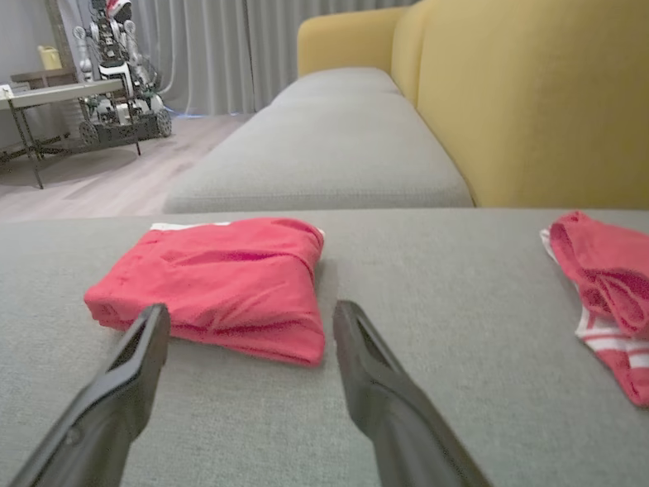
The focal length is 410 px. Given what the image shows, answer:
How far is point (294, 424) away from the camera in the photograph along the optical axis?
23.9cm

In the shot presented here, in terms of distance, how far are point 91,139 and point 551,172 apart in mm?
2894

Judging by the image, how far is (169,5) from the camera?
138.73 inches

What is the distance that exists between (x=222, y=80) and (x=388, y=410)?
13.519ft

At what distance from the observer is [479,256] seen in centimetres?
39.8

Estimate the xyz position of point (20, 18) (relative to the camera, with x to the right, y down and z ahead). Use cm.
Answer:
(-230.1, -173.9, 275.1)

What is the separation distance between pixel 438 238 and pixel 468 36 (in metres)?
0.649

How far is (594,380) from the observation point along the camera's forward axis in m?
0.272

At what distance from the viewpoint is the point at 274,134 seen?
1.005 m

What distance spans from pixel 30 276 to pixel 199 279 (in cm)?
23.9

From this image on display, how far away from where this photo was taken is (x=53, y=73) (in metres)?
2.636

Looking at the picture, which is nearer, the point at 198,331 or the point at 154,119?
the point at 198,331

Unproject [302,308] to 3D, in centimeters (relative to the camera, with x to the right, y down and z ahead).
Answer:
(-1.5, 4.3, 27.2)

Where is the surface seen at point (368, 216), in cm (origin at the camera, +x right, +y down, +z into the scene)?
(4.9, -3.1, 49.9)

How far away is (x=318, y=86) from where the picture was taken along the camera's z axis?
1.875m

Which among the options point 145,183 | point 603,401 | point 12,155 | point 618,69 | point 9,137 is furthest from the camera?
point 12,155

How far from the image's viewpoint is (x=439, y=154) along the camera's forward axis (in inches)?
34.67

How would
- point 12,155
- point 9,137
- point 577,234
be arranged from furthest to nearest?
point 12,155
point 9,137
point 577,234

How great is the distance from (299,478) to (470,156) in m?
0.729

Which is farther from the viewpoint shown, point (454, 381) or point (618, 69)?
point (618, 69)

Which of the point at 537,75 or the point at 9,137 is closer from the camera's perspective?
the point at 537,75

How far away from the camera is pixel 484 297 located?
34.1 cm

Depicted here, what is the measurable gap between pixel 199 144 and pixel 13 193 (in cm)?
118.3
